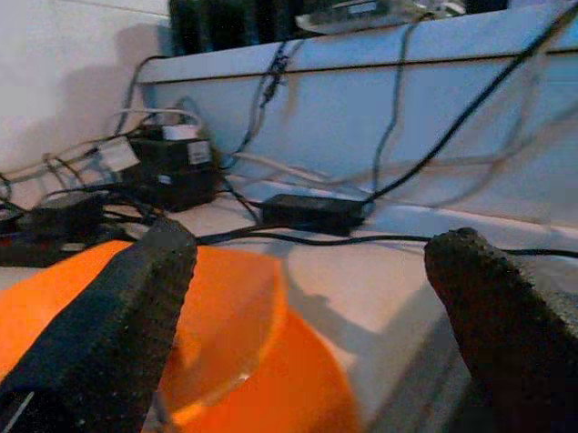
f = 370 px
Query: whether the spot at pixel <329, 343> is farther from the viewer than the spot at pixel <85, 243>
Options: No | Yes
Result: No
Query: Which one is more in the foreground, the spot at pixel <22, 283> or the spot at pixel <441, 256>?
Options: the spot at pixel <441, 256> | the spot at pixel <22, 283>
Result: the spot at pixel <441, 256>
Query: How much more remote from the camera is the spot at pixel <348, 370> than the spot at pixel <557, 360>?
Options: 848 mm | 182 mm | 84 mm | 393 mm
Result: 182 mm
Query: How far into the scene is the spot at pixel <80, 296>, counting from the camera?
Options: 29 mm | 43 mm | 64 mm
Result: 64 mm
